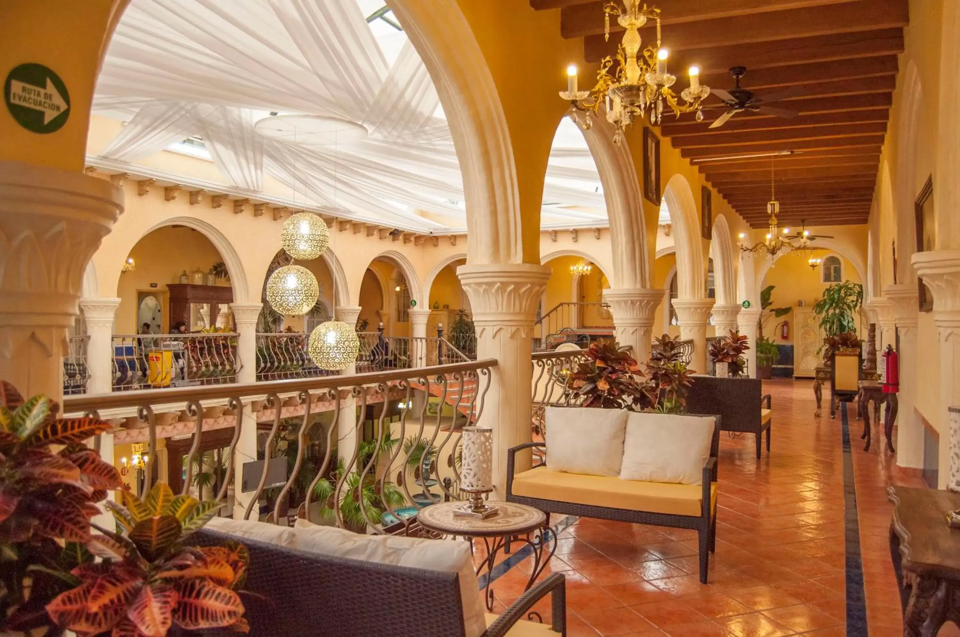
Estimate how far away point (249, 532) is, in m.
1.884
